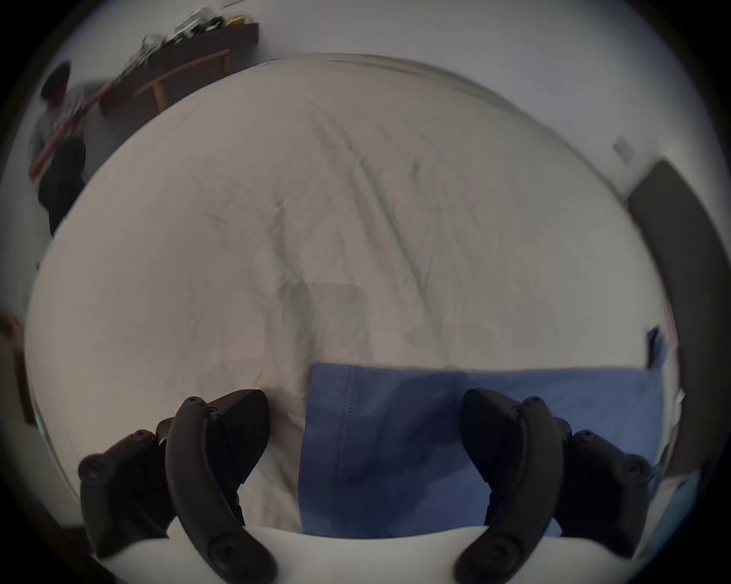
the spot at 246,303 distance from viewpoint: 3.9 in
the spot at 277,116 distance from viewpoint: 7.3 in
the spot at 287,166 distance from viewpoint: 5.7 in
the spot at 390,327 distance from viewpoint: 4.1 in
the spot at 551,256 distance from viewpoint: 5.8 in
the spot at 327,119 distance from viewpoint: 7.4 in
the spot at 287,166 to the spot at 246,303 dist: 4.5 in
